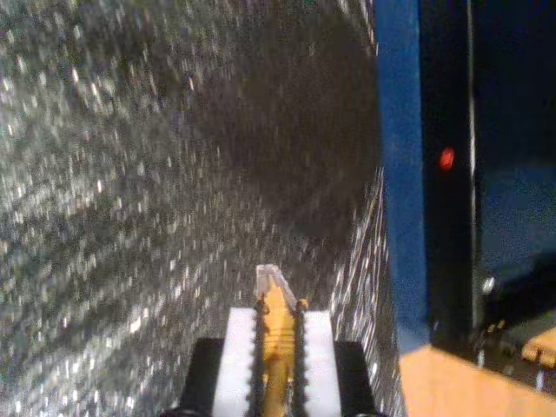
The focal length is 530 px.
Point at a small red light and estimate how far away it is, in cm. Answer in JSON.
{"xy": [446, 158], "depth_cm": 36.5}
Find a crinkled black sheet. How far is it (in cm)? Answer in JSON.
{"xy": [189, 142], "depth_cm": 24.7}
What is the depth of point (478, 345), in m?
0.377
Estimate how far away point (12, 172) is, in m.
0.208
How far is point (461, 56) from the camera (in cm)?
34.7
